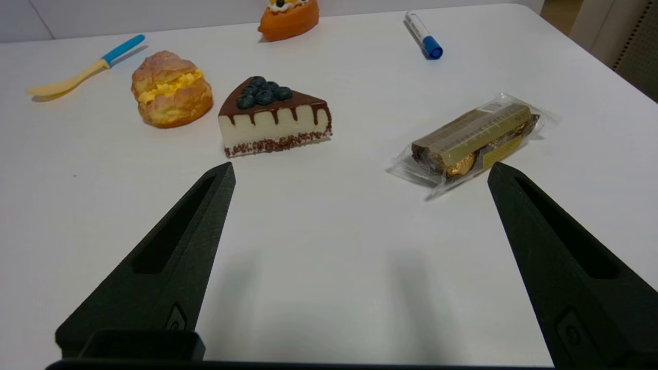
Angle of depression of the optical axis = 44 degrees
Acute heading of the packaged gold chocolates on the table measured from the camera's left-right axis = 31 degrees
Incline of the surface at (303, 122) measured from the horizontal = 90 degrees
